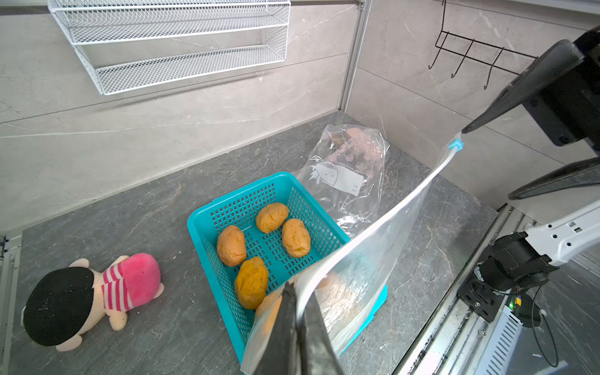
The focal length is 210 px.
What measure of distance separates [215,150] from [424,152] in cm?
80.1

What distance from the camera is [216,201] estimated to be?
0.470 metres

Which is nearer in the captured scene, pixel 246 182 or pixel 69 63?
pixel 69 63

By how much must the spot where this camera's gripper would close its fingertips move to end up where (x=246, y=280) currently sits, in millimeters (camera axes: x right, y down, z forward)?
(-104, 134, 313)

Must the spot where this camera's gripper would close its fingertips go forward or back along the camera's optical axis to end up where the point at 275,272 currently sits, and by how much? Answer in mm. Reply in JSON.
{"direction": "forward", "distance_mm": 382}

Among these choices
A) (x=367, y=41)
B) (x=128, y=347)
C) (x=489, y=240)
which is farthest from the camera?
(x=367, y=41)

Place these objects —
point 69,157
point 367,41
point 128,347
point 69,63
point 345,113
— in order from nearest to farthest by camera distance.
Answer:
point 128,347 < point 69,63 < point 69,157 < point 367,41 < point 345,113

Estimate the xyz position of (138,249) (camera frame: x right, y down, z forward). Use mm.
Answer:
(-380, 156, 494)

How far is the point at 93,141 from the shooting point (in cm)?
52.6

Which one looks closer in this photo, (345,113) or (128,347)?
(128,347)

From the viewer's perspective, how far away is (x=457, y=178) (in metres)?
0.772

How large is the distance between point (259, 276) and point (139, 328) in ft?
0.778

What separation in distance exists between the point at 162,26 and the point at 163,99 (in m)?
0.195

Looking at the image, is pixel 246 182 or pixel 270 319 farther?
pixel 246 182

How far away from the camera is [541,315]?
459 mm

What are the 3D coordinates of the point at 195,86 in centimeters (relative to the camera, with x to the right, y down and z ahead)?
(-29.9, -24.8, 60.1)

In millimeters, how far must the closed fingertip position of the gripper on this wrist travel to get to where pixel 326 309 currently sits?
19

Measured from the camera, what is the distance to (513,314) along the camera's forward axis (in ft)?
1.503

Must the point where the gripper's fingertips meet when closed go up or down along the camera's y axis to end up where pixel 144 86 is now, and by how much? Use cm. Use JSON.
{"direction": "up", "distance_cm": 22.8}

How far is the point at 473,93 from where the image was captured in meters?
0.652

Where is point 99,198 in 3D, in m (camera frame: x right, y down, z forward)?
(-0.558, 0.052, 0.585)

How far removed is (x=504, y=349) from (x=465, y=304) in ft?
0.272

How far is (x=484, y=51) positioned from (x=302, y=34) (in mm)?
548

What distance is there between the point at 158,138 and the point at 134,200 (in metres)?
0.174

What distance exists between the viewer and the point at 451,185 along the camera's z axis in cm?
72.5

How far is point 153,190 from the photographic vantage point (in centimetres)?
61.2

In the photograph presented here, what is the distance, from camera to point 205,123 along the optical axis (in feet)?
2.217
